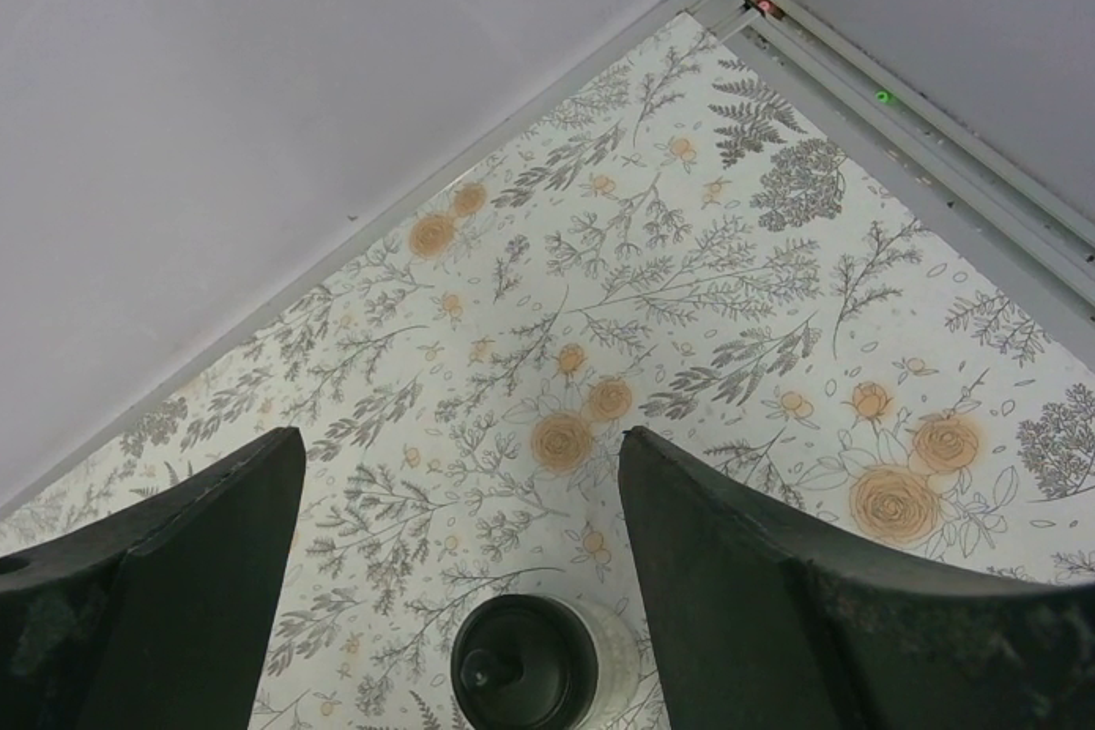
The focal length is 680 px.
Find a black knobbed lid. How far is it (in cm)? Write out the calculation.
Location: (522, 651)
Edges: (452, 662), (596, 662)
Apparent span = 596 − 452 = 144 px
Actual span ≈ 6.3 cm
Distance from the camera = focal length × actual span / apparent span = 680 × 6.3 / 144 = 29.8 cm
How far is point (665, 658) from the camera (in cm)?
11.6
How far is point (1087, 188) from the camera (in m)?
0.370
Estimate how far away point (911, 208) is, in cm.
39.0
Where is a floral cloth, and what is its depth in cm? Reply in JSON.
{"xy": [665, 276], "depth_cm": 44.1}
